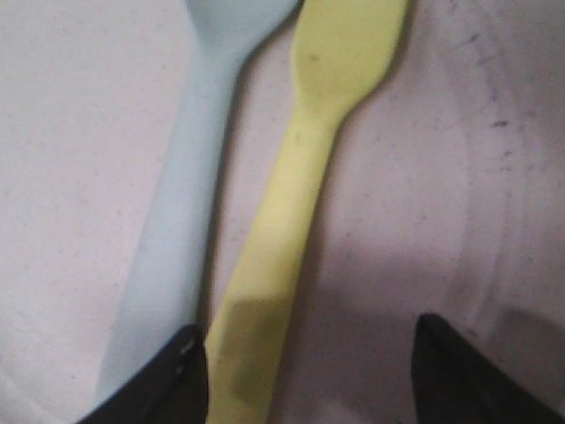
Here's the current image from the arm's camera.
Question: In this picture, how far from the camera is the yellow fork near x=311, y=167, in cm? Leave out the unit.
Answer: 13.0

Question: What's the straight distance from the yellow fork near x=311, y=167 over to the pale blue spoon near x=191, y=145, in cm? Leave out the unit.
Answer: 3.0

Question: So how far away from us is the pale blue spoon near x=191, y=145 in this picture, in cm? Leave out the unit.
Answer: 13.6

Question: Quick one: depth of the spot at pixel x=251, y=19, in cm? Leave out the unit.
Answer: 13.1

Question: What's the camera depth reading for the spot at pixel x=365, y=165, in cm? Leave out the unit.
Answer: 13.4

